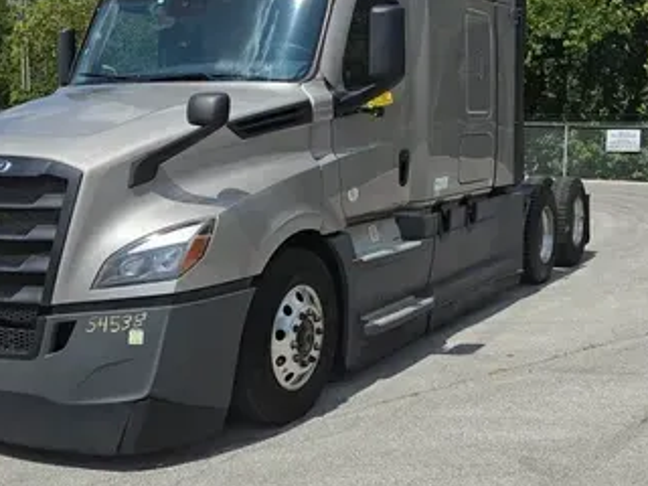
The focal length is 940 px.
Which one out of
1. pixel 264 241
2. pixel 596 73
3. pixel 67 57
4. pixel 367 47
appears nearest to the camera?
pixel 264 241

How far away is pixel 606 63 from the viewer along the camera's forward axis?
2932cm

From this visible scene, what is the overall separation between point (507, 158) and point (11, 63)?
1572 inches

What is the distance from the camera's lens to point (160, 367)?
4527 mm

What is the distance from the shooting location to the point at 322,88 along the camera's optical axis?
5583mm

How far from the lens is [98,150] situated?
4.61 m

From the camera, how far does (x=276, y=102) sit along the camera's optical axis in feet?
17.2

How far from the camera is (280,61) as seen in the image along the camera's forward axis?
5.65 m

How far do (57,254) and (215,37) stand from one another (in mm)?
1978

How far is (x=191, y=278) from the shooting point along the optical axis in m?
4.55

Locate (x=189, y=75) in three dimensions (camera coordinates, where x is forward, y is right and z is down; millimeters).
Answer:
(5767, -836, -1038)

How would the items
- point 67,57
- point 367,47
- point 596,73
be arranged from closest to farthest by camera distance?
point 367,47 → point 67,57 → point 596,73

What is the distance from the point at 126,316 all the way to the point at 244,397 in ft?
2.93

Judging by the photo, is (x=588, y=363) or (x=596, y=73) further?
(x=596, y=73)

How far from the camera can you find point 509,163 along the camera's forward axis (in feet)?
29.2

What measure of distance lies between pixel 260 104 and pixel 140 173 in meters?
0.90

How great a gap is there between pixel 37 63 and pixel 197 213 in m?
39.3

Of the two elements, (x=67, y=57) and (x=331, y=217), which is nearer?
(x=331, y=217)

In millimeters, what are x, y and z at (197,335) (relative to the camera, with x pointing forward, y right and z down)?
(4611, -611, 437)

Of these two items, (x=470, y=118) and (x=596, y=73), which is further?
(x=596, y=73)

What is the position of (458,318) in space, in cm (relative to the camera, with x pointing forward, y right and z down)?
(828, 117, 65)

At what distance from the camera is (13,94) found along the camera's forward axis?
140 ft

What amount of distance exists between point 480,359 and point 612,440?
5.72 feet
